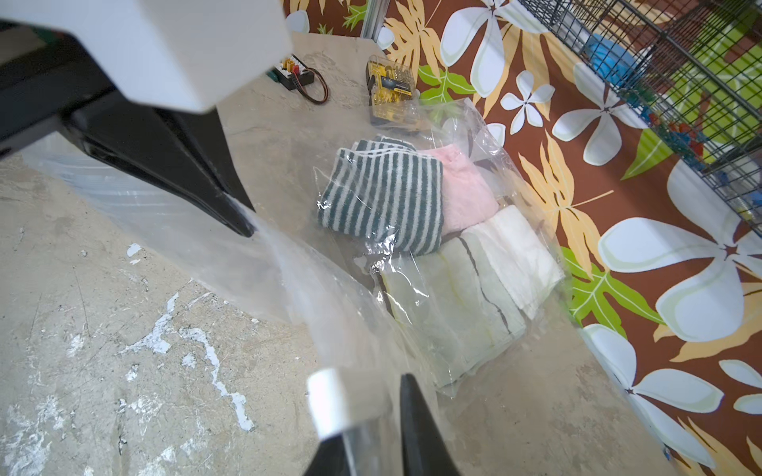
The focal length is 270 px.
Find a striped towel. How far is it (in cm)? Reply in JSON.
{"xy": [379, 202], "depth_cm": 40.0}
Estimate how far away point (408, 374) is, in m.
0.092
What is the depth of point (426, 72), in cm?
66.4
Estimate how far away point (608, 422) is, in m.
0.415
